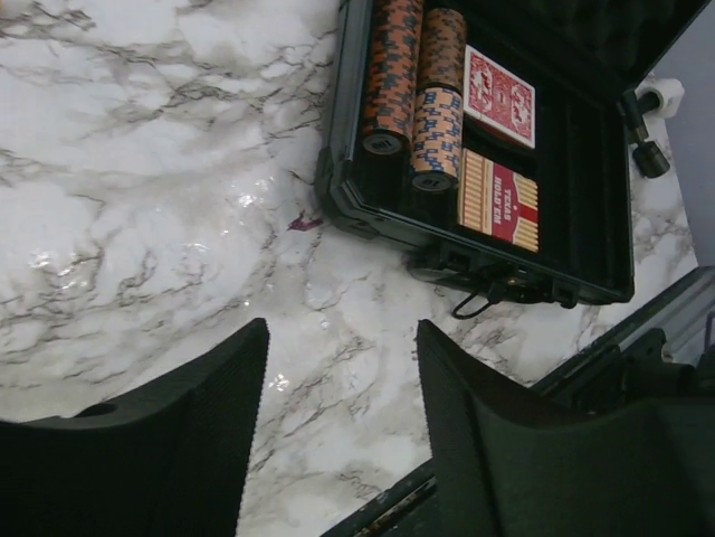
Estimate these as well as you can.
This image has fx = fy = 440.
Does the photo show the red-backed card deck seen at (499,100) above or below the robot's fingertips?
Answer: Above.
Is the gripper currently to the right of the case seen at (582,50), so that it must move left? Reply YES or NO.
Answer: NO.
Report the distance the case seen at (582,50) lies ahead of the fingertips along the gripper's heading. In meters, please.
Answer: 0.337 meters.
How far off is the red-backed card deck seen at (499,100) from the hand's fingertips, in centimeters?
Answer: 31.9 centimeters.
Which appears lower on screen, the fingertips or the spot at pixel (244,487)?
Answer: The spot at pixel (244,487).
